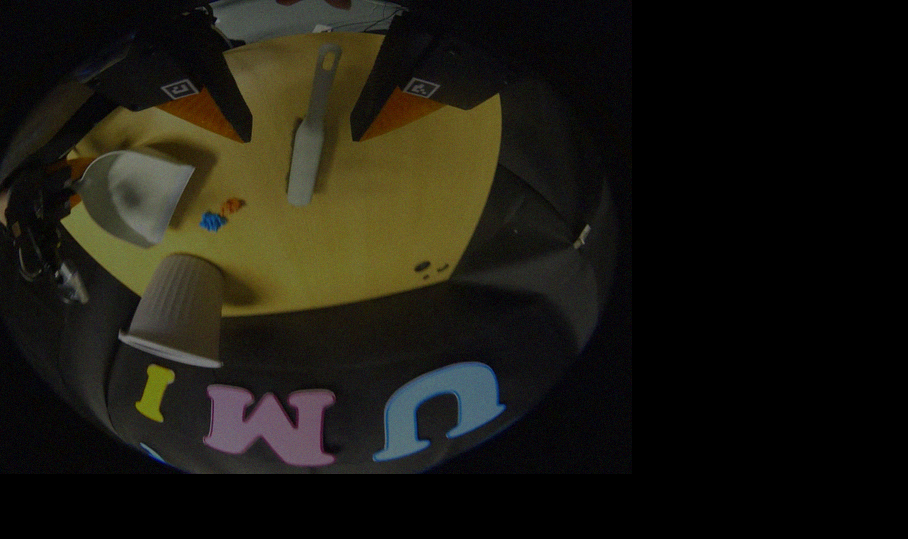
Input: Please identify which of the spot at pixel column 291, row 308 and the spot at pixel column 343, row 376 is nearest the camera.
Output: the spot at pixel column 343, row 376
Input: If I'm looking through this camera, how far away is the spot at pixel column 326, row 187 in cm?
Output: about 37.0 centimetres
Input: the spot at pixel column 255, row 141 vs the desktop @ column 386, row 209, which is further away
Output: the desktop @ column 386, row 209
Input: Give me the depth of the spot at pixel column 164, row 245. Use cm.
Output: about 43.4 centimetres
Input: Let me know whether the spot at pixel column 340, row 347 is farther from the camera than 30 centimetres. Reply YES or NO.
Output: YES
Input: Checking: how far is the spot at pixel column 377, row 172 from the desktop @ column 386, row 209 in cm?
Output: about 10.5 centimetres
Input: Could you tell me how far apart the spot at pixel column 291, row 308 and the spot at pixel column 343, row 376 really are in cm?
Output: about 35.9 centimetres
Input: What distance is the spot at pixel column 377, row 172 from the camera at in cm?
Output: about 35.4 centimetres
